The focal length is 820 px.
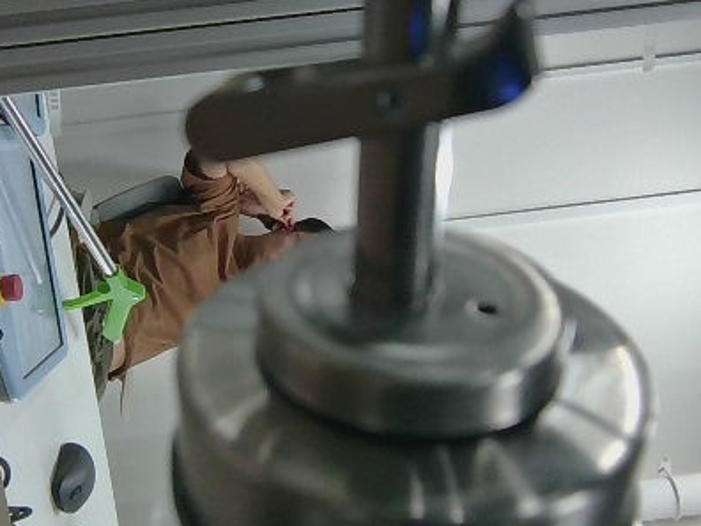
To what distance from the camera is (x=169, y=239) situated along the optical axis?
81.47 inches

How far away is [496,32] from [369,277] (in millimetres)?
54

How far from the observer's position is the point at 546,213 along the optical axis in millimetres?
2613

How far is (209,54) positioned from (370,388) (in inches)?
16.42

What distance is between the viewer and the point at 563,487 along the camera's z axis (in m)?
0.147

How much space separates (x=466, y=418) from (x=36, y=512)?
3.096ft

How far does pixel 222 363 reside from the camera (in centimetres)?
16.9

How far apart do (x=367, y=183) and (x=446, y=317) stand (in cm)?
3.1

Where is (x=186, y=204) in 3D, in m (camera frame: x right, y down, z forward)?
(-0.433, -0.155, 2.137)

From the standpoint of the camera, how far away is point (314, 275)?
17.7 cm

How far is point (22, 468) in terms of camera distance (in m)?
0.930

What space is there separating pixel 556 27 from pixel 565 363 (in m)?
0.430

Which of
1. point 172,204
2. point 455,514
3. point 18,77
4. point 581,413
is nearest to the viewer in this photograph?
point 455,514

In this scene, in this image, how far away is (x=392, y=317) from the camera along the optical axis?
16.3cm

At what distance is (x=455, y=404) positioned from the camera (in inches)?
5.83

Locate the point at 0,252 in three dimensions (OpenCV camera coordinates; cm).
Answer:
(-37.1, -1.1, 84.6)

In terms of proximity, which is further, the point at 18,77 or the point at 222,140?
the point at 18,77

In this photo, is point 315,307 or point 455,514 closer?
point 455,514

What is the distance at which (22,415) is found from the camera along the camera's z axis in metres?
0.946

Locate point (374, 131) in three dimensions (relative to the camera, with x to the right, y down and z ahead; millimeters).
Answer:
(5, -26, 159)

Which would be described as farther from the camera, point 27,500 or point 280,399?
point 27,500

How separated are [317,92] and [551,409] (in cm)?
7.7

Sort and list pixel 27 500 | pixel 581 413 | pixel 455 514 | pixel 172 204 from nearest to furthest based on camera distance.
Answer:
pixel 455 514, pixel 581 413, pixel 27 500, pixel 172 204
